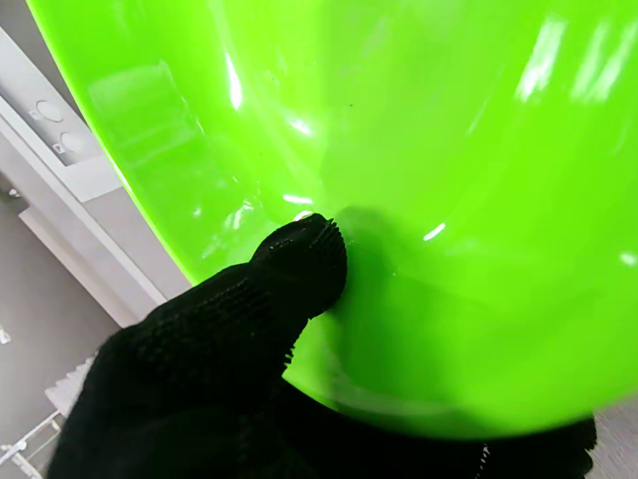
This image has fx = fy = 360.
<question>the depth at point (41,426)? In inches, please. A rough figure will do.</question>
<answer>about 11 inches</answer>
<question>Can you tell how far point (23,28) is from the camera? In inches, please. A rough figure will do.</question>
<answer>about 14 inches</answer>
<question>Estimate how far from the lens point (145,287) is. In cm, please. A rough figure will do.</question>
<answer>about 35 centimeters</answer>
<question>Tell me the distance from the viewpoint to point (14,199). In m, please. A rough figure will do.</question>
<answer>about 0.33 meters</answer>
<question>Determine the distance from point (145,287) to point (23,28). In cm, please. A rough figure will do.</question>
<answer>about 26 centimeters</answer>
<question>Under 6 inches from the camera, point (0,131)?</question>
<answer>nope</answer>
